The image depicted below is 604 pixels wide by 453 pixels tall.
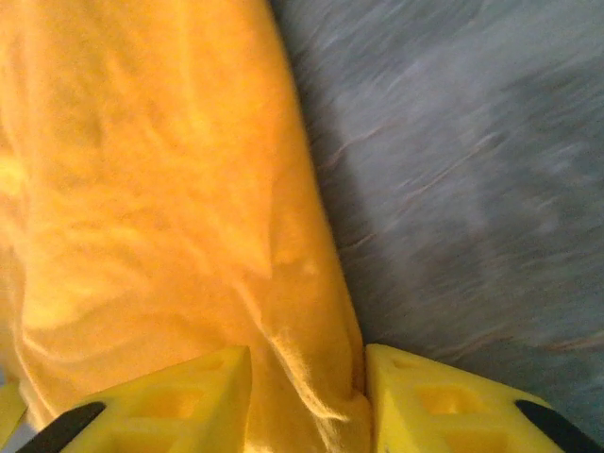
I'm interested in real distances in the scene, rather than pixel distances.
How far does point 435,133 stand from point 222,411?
67 millimetres

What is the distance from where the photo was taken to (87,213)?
0.139 meters

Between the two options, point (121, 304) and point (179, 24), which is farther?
point (121, 304)

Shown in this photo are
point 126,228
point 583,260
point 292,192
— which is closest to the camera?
point 583,260

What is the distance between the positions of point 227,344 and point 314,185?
0.188 ft

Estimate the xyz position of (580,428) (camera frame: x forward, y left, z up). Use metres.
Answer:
(0.071, -0.053, -0.040)

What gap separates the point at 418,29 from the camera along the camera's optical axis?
2.84 inches

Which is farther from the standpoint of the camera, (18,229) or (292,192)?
(18,229)

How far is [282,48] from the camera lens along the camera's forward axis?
0.293 feet

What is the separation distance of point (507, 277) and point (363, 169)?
0.122 ft

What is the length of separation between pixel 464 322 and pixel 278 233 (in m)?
0.048

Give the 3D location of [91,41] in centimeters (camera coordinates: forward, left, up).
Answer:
(12.4, 7.3, 6.1)

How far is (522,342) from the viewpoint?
0.242 feet

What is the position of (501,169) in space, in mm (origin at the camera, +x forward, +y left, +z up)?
(69, -37, 10)

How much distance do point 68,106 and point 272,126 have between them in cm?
9.2

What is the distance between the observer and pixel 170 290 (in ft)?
0.411

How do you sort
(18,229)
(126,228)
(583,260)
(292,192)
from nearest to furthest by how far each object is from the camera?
(583,260), (292,192), (126,228), (18,229)

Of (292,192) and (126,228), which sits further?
(126,228)

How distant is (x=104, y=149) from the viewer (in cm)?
13.0

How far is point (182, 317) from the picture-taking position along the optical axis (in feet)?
0.405

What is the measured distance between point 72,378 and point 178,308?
0.252 ft

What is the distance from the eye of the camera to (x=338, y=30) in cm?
8.1

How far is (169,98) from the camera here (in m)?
0.110
